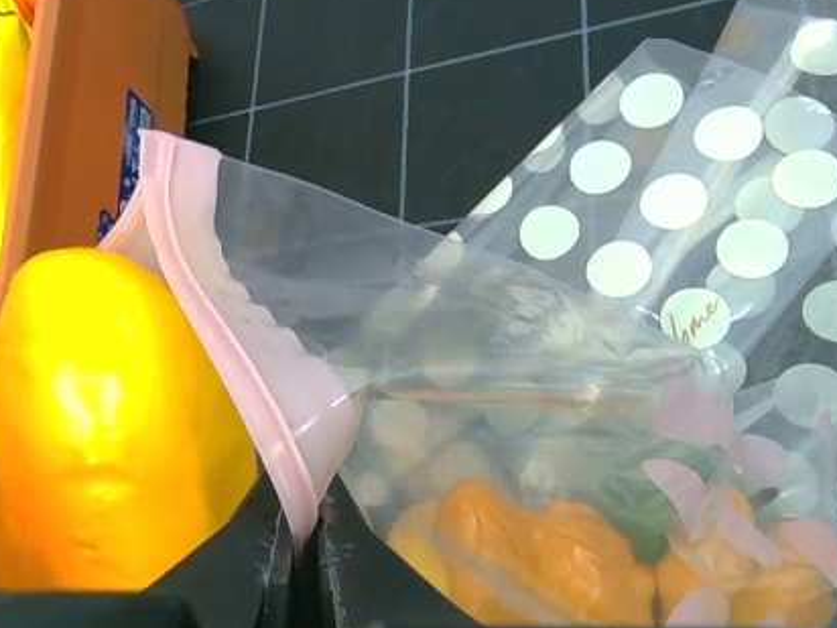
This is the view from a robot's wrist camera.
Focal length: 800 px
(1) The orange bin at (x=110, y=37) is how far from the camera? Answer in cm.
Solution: 43.7 centimeters
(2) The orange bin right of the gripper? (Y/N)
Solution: N
